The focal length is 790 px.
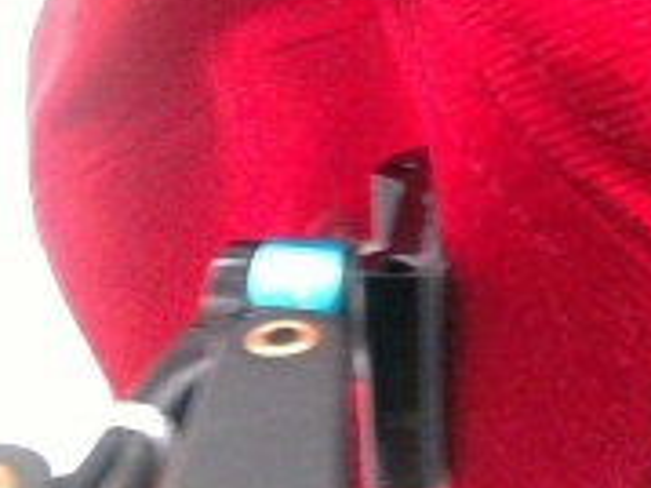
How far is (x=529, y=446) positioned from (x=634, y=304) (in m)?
0.019

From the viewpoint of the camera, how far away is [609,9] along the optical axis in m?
0.067

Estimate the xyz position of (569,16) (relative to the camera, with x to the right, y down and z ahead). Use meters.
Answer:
(0.022, -0.021, 0.067)

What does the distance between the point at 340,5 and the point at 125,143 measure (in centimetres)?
3.6

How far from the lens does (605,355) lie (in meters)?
0.076

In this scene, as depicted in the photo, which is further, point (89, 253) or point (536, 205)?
point (89, 253)

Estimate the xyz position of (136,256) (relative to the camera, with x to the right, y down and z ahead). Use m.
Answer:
(-0.027, 0.002, 0.123)

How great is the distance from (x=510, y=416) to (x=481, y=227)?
21 mm

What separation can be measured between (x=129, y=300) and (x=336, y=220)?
0.113 feet

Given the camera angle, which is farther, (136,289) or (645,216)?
(136,289)

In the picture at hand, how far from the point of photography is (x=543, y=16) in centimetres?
6.8

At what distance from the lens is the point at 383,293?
0.080 m

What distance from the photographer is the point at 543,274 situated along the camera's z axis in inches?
2.98

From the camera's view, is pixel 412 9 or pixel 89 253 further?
pixel 89 253

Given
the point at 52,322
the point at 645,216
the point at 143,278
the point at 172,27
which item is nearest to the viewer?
the point at 645,216

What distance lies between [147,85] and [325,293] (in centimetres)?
4.4

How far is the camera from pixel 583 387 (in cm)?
7.8

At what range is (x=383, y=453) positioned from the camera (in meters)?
0.085

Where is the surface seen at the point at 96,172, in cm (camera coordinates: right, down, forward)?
(-3.1, -1.0, 11.6)

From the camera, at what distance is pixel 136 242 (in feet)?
0.401

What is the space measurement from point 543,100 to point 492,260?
0.057 ft

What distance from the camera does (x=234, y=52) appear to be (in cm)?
10.8

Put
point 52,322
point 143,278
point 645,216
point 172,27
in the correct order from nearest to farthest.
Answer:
point 645,216 < point 172,27 < point 143,278 < point 52,322
